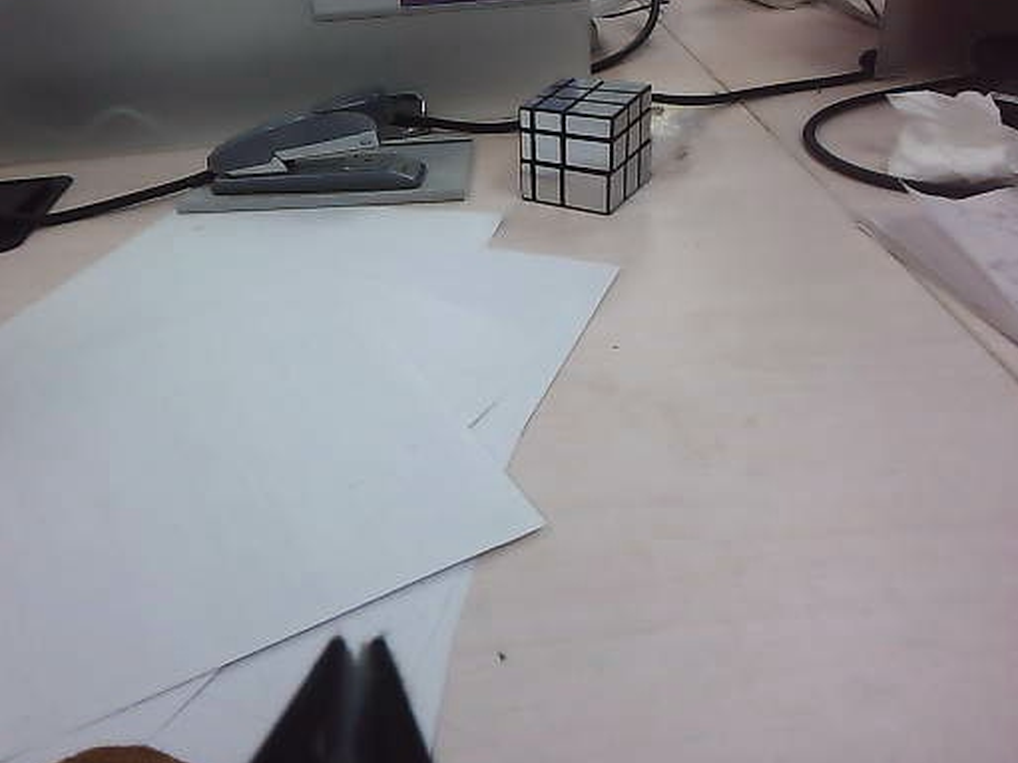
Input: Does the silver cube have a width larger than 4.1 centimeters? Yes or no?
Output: Yes.
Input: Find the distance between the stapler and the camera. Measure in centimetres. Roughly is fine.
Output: 56
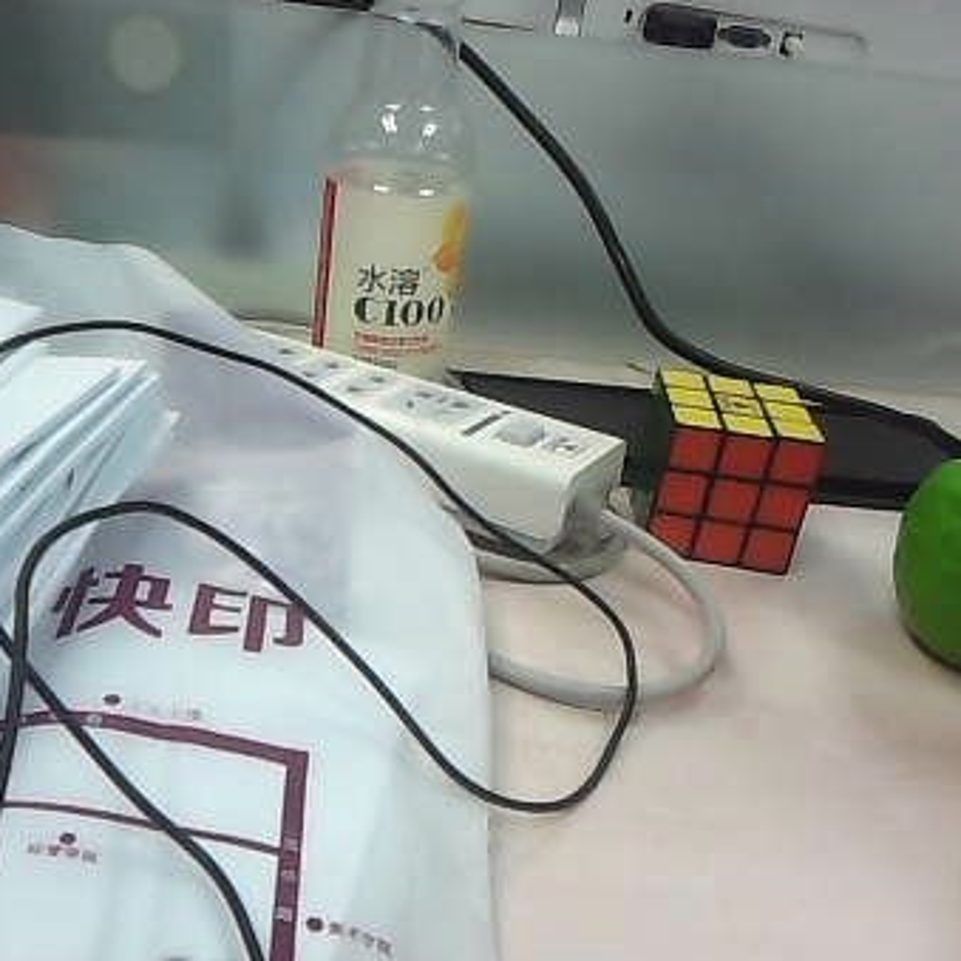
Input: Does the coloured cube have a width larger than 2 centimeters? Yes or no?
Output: Yes.
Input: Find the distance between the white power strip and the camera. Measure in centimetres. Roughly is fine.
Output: 49
